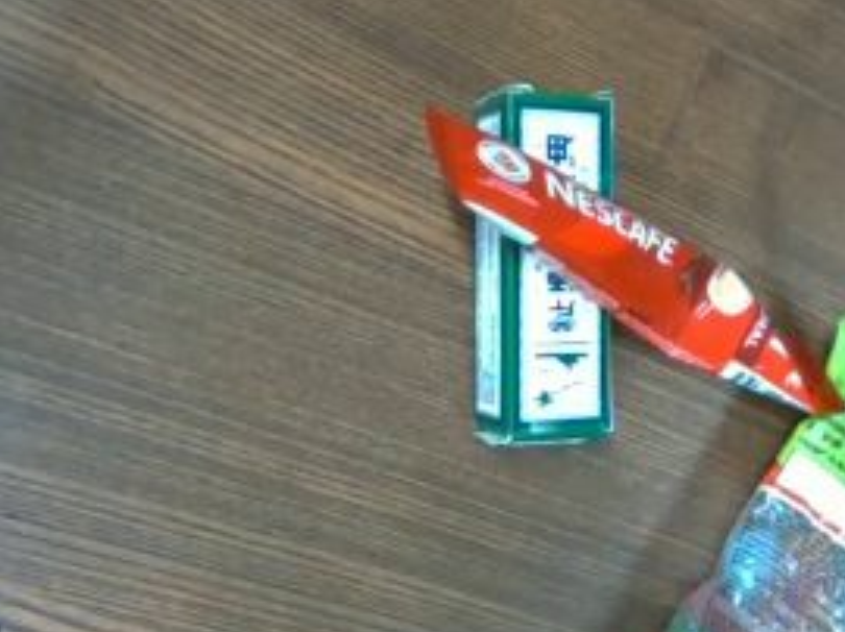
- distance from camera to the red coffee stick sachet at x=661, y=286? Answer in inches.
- Close to 11 inches.
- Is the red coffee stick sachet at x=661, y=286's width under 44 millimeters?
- yes
